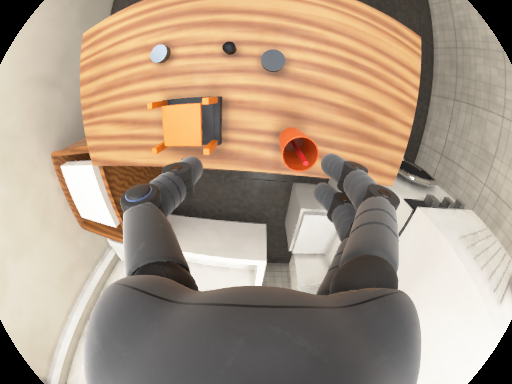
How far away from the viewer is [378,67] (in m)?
0.316

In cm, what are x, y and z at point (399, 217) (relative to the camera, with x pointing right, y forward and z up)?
(61.0, 54.9, -10.8)

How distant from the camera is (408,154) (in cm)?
118.3

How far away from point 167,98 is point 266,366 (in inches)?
21.46

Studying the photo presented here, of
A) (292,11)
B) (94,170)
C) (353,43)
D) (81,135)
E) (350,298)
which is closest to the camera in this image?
(350,298)

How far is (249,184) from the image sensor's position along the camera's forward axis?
1.432 meters

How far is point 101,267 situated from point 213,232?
1.219m

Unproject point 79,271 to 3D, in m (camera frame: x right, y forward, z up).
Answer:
(-1.521, 0.802, -0.685)

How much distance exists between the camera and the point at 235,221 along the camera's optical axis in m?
1.653

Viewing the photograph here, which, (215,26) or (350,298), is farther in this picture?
(215,26)

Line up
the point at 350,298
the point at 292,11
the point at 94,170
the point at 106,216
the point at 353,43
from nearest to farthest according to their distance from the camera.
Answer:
the point at 350,298, the point at 292,11, the point at 353,43, the point at 94,170, the point at 106,216

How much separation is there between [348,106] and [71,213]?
183.6 centimetres

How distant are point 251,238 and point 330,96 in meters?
1.166

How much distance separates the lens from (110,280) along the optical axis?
45.19 inches

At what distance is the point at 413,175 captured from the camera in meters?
0.647

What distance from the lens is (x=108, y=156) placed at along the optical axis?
1.610 ft

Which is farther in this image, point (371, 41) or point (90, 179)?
point (90, 179)

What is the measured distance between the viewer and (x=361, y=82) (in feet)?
1.152

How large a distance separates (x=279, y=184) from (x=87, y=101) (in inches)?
54.38

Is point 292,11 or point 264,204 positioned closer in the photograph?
point 292,11

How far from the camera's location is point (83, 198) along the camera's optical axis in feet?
2.315

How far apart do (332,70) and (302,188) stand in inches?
40.96

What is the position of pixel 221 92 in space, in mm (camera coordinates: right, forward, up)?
(-91, 395, 261)
